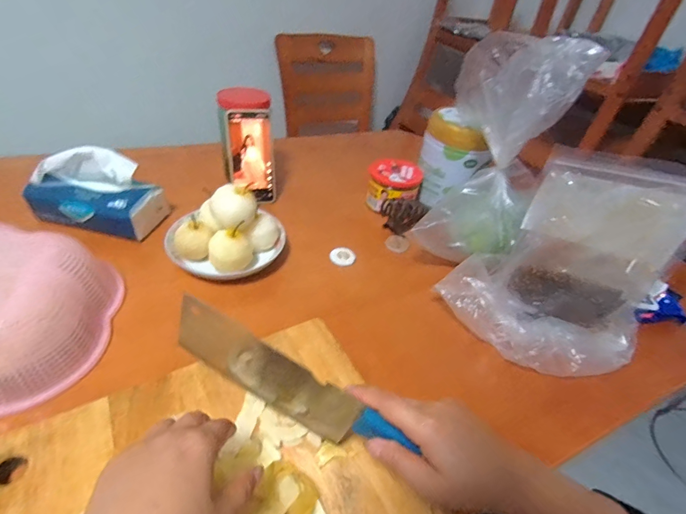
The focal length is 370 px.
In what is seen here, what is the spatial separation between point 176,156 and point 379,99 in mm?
1251

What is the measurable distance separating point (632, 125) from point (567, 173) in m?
0.978

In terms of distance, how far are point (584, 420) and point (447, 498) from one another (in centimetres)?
29.8

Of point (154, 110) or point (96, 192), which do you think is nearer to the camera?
point (96, 192)

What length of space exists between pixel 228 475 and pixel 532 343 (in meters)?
0.372

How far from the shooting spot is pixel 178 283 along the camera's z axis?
0.539 metres

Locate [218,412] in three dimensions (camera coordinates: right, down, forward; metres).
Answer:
(-0.125, 0.156, 0.373)

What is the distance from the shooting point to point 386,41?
5.203 feet

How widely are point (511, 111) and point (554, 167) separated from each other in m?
0.109

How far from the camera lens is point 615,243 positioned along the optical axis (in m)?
0.473

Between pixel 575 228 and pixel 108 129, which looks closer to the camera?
pixel 575 228

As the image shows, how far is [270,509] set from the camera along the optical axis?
29.6 centimetres

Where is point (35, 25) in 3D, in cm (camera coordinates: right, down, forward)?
(-85.4, -64.3, 103.0)

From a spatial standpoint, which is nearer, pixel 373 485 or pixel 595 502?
pixel 595 502

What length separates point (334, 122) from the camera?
4.950 feet

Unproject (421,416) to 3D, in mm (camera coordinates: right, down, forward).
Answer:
(58, 118, 275)

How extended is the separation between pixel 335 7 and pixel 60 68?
1.030 m

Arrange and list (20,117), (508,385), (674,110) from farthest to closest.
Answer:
1. (20,117)
2. (674,110)
3. (508,385)

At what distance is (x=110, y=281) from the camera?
0.487 metres

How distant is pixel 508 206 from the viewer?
1.813 feet

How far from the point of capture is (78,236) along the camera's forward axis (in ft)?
1.853

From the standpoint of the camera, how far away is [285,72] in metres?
1.373

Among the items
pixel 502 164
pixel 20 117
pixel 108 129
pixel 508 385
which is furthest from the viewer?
pixel 108 129
